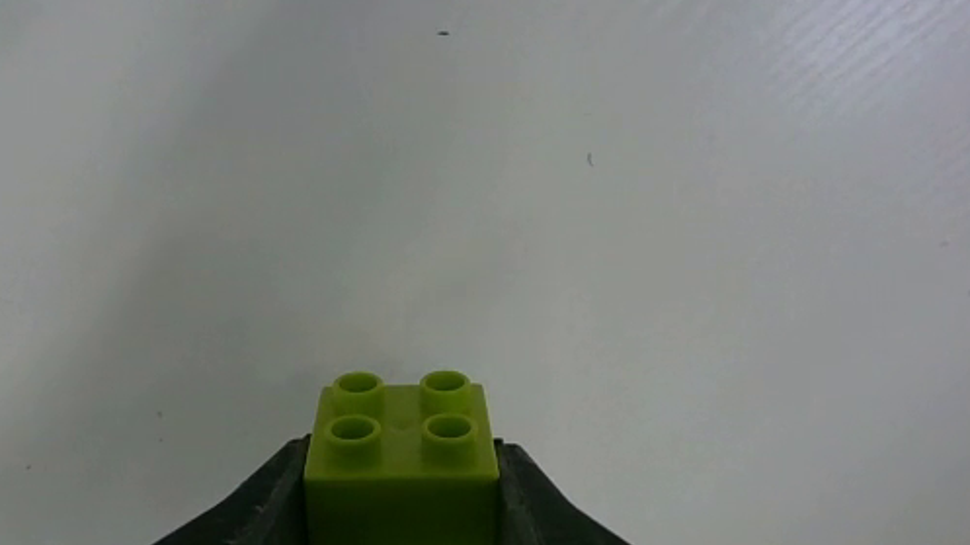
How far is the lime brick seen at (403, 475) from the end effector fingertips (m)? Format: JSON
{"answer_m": 0.022}

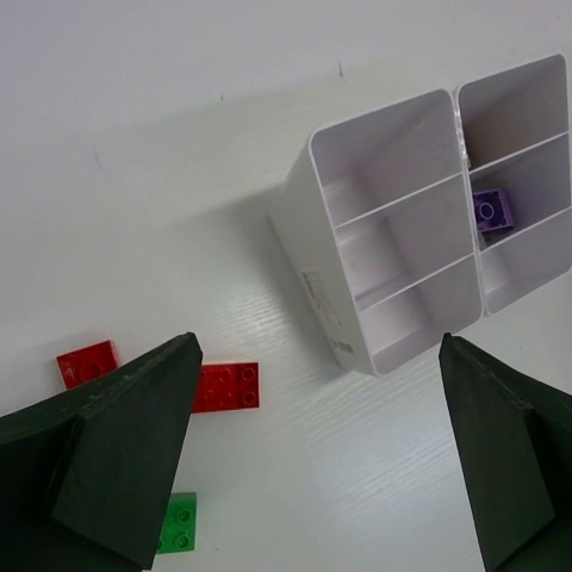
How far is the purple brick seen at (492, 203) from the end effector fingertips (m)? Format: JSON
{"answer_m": 0.278}

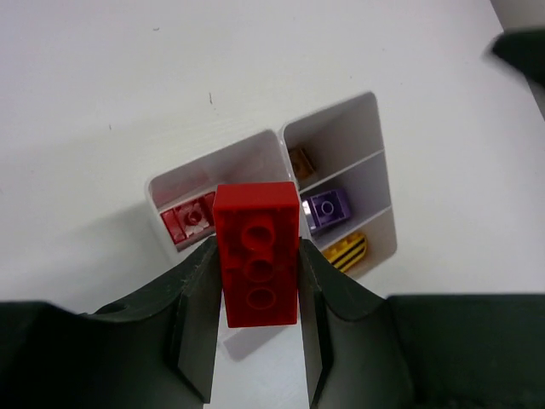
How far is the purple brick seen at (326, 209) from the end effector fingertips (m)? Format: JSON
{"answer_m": 0.200}

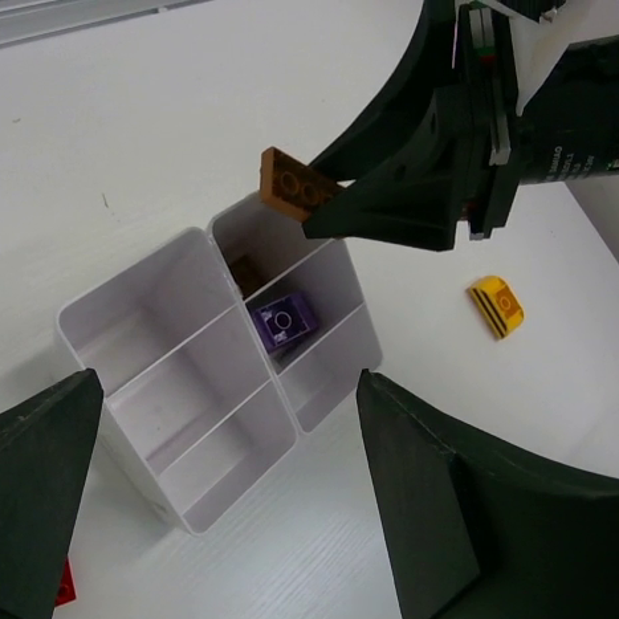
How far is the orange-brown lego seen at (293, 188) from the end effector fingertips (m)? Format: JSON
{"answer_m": 0.163}

